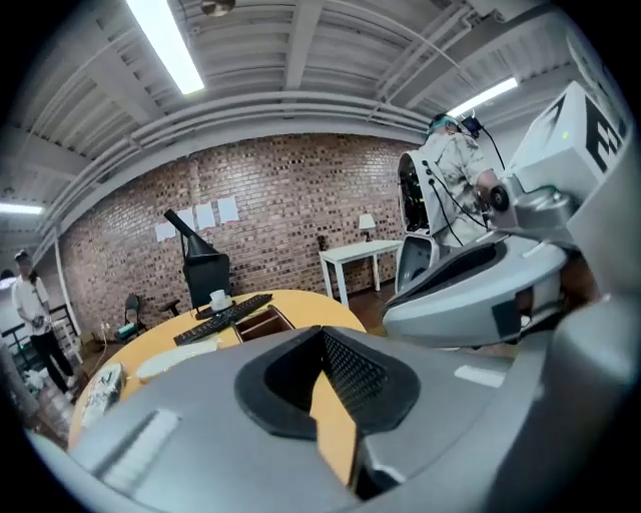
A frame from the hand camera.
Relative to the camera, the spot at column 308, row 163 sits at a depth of 1.80 m.
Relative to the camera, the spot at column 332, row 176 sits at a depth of 1.90 m.
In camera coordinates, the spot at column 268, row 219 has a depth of 1.75 m.
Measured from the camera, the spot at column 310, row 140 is 1.78 m away.
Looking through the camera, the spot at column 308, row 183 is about 1.83 m away.
